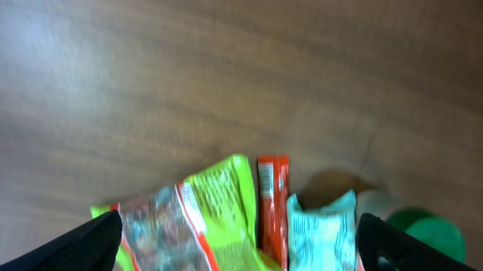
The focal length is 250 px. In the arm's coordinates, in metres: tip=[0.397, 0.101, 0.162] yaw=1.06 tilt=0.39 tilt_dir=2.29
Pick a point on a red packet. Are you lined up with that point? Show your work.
Red packet: pixel (272, 162)
Going straight down, the gripper lands at: (217, 157)
Offset right in the image ≈ 0.059 m
Offset up in the image ≈ -0.006 m
Image right, in the arm's axes = (cos(yaw), sin(yaw)) = (cos(1.06), sin(1.06)) = (0.489, 0.872)
Image up, in the arm's axes = (-sin(yaw), cos(yaw)) = (-0.872, 0.489)
Move = offset right * image right + offset up * image up = 0.059 * (0.489, 0.872) + (-0.006) * (-0.872, 0.489) = (0.034, 0.049) m
Target = tip + move = (0.397, 0.101) + (0.034, 0.049) = (0.431, 0.150) m
Distance to move = sqrt(0.034^2 + 0.049^2) = 0.060 m
Lined up (within 0.02 m)? 0.060 >= 0.02, so no
